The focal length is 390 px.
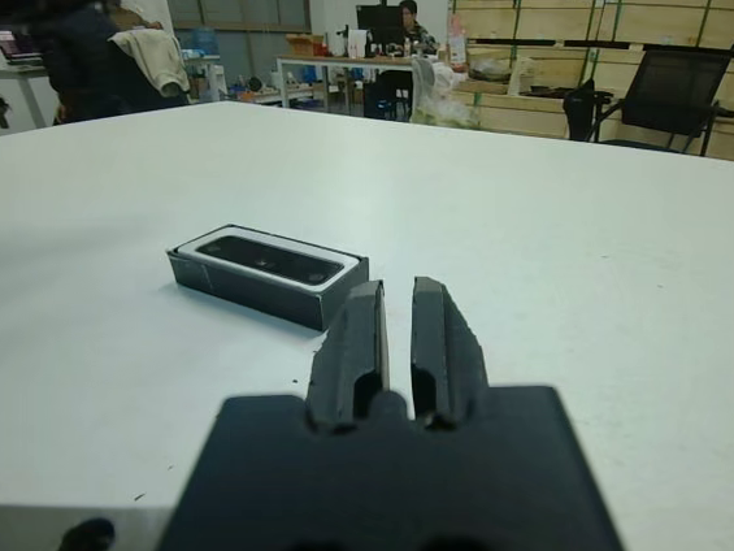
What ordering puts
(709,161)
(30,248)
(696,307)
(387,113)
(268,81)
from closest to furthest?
(696,307)
(30,248)
(709,161)
(387,113)
(268,81)

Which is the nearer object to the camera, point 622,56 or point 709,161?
point 709,161

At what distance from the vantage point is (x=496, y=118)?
2502 mm

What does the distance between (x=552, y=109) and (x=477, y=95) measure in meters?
0.486

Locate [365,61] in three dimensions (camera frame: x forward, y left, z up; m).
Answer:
(3.118, 0.002, 1.644)

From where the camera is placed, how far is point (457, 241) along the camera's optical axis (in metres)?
0.290

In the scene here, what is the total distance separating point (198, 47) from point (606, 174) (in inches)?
170.41

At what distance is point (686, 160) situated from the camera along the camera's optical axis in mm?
482

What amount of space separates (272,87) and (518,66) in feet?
9.391

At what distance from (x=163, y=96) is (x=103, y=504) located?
7.303 ft

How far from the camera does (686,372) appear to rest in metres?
0.161

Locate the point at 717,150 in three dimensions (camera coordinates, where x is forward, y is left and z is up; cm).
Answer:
(200.6, -193.6, 69.9)

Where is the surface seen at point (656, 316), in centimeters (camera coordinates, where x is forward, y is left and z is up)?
(19.8, -15.9, -2.2)

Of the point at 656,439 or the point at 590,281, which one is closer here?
the point at 656,439

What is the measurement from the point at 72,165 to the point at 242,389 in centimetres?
46.3

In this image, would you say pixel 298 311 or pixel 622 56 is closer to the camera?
pixel 298 311

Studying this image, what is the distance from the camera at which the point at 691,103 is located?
71.26 inches

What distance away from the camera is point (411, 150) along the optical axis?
0.551m

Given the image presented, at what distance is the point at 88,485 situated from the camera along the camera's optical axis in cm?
12.6

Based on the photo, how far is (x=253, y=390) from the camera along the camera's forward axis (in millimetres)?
162

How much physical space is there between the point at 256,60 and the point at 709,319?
4.990m

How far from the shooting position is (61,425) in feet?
0.488

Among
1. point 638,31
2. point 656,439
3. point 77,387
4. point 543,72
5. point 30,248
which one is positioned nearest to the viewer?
point 656,439
